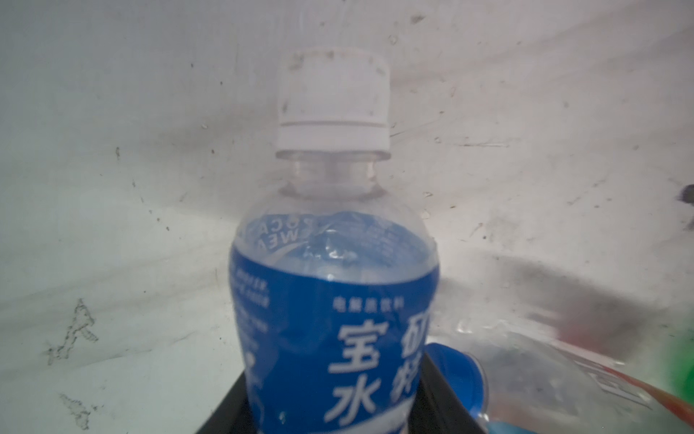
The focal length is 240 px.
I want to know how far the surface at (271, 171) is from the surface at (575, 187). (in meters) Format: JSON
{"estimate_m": 0.16}

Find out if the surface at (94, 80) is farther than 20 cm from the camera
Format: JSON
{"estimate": false}

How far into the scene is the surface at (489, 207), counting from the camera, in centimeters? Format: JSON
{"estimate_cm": 13}

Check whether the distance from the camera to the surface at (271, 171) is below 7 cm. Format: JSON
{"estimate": false}

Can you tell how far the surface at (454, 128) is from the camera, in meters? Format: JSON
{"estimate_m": 0.12}

